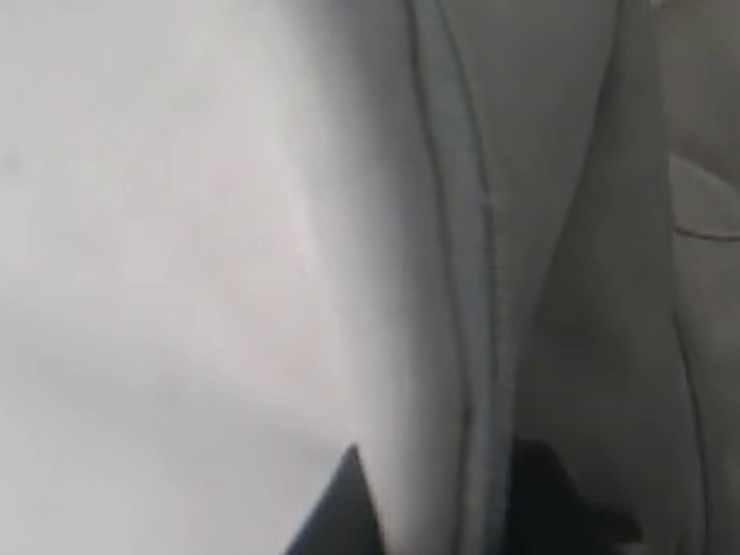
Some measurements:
Between point [716, 23] and point [568, 487], the more distant from the lens is point [716, 23].
Between point [686, 35] and point [430, 534], the more distant from the lens is point [686, 35].
Between point [388, 477] and point [719, 312], the more distant from the lens is point [719, 312].
The distance from the camera to point [738, 371] comes out to 271 millimetres.
Measured in 3D, the distance from point [430, 534] to point [716, 23] is 233 millimetres.
